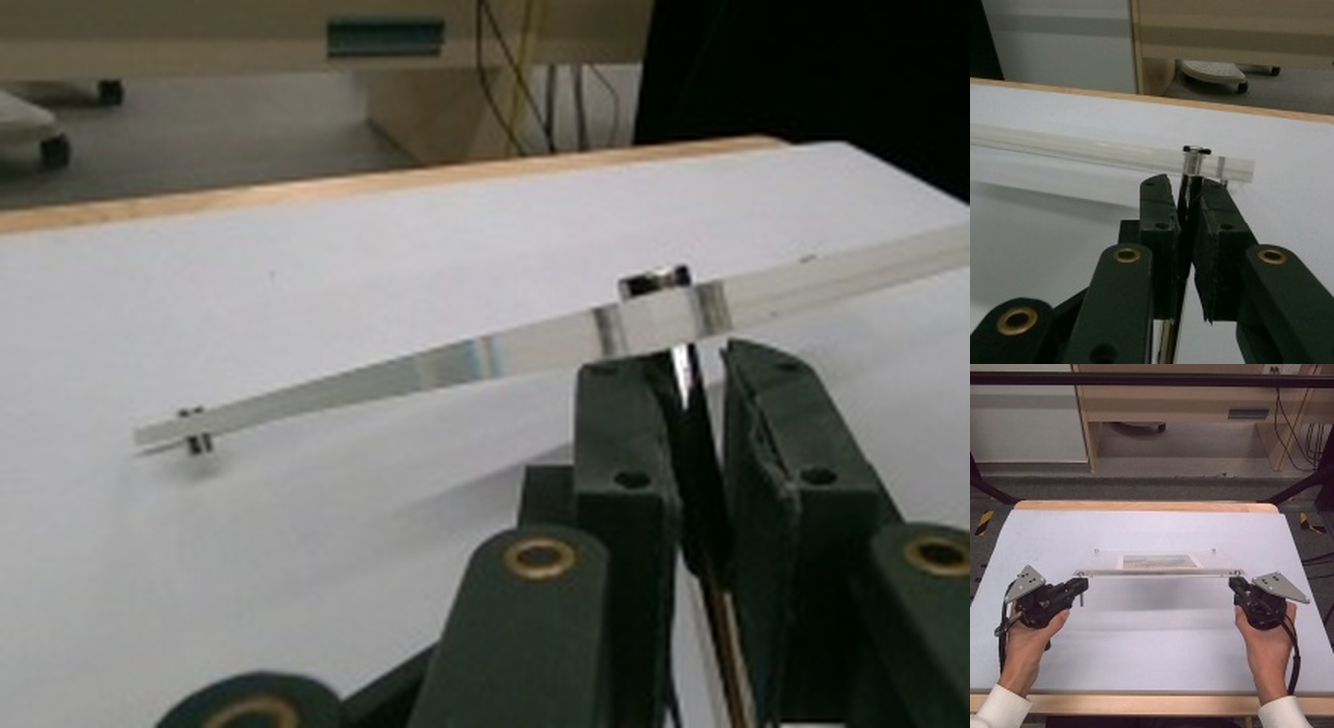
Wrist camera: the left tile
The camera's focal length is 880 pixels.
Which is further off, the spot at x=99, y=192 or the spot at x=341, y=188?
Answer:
The spot at x=99, y=192 is further away.
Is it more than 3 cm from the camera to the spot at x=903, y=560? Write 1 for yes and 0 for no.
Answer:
1
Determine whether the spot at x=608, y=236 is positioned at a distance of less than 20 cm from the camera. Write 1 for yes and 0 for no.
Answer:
0
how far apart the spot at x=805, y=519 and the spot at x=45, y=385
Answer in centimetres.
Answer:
Approximately 29.3 cm.
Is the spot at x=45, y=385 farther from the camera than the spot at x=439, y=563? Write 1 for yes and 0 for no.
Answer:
1
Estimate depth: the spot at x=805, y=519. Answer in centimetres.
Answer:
About 7.1 cm.
